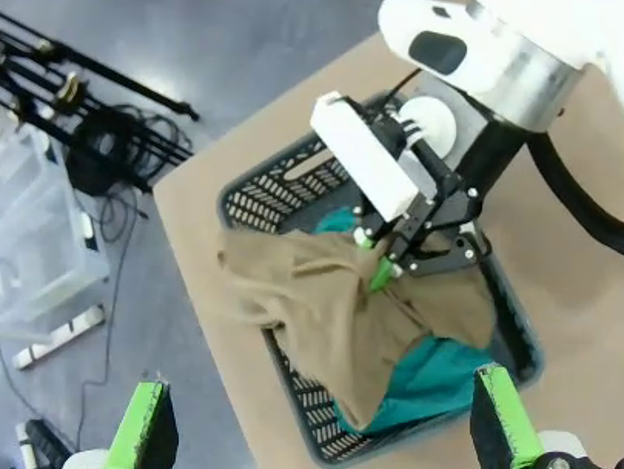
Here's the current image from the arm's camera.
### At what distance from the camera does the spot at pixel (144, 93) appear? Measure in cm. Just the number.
160.3

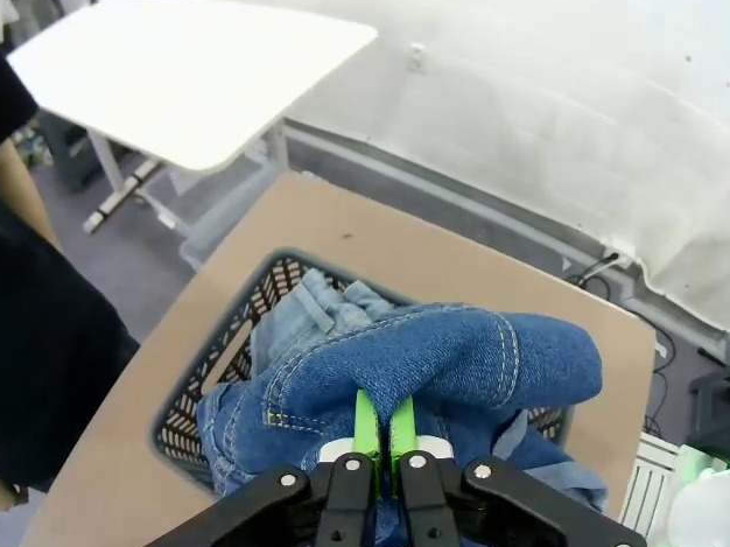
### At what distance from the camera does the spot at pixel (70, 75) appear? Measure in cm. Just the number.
82.1

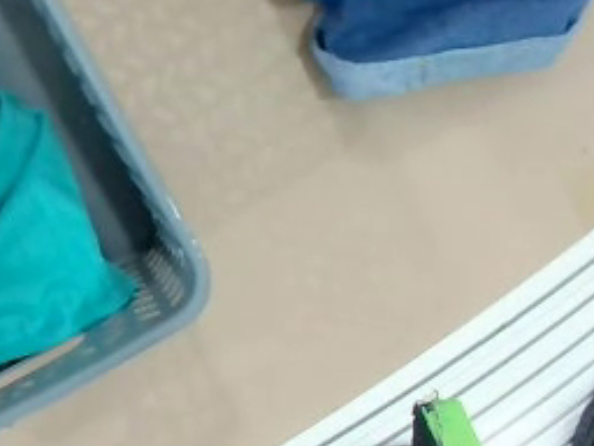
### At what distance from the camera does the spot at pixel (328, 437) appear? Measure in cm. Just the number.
69.0

